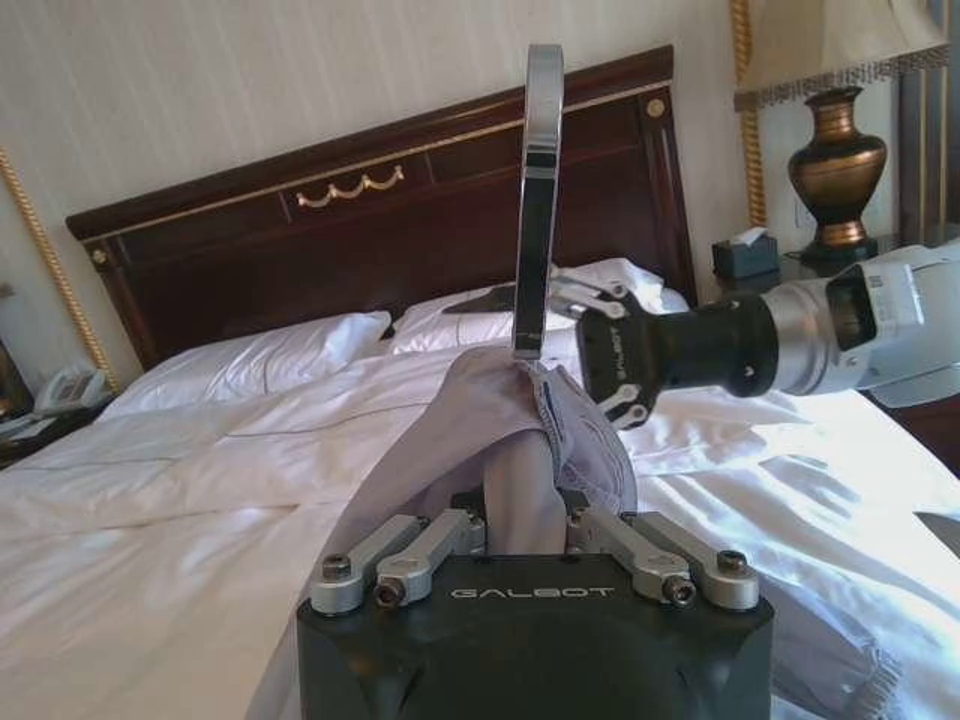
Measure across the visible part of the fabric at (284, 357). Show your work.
True span ≈ 78.2 cm
Edge pixels: (120, 396), (379, 336)
Apparent span = sqrt((379 - 120)^2 + (396 - 336)^2) = 266 px
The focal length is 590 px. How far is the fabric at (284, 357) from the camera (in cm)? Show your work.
Distance from the camera = focal length * true span / apparent span = 590 * 78.2 / 266 = 173.5 cm
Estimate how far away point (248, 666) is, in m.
0.631
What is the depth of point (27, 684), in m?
0.702
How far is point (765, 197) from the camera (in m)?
1.701
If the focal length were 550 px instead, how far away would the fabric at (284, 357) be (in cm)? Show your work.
Distance from the camera = focal length * true span / apparent span = 550 * 78.2 / 266 = 161.7 cm
